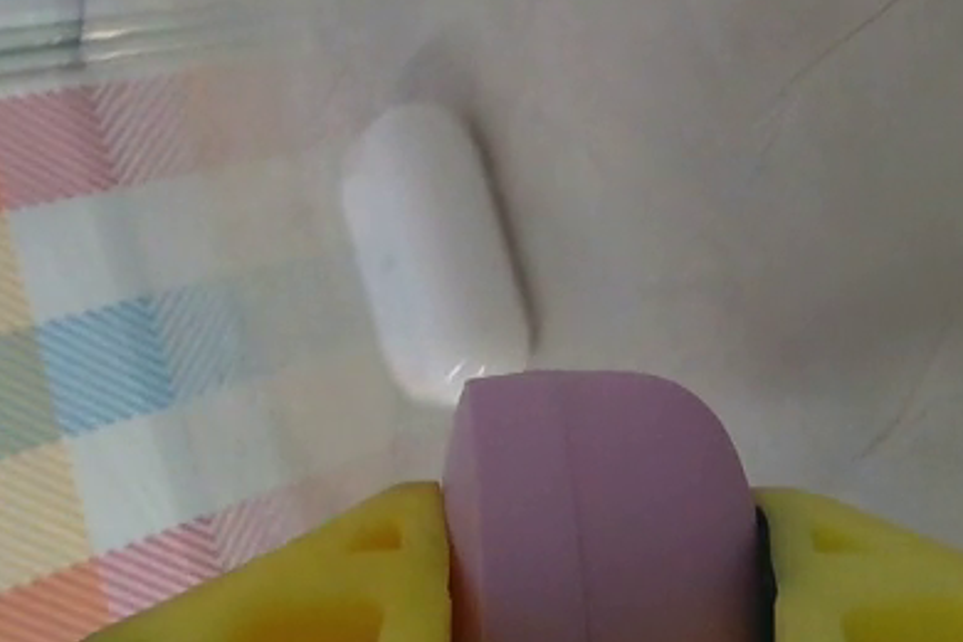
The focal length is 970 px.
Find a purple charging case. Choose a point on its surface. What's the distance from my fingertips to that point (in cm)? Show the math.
Where the fingertips would meet: pixel (606, 547), depth ≈ 9.3 cm
Purple charging case: pixel (598, 564), depth ≈ 7.4 cm
Forward = object depth - fingertip depth = 7.4 - 9.3 = -1.9 cm
Right of the fingertips ≈ -0.1 cm
Down from the fingertips ≈ -0.6 cm
Distance = √(forward² + right² + down²) = √((-1.9)² + (-0.1)² + (-0.6)²) = 2.0 cm
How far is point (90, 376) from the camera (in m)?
0.72
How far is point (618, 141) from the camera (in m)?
0.15
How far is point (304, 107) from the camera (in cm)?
28.4
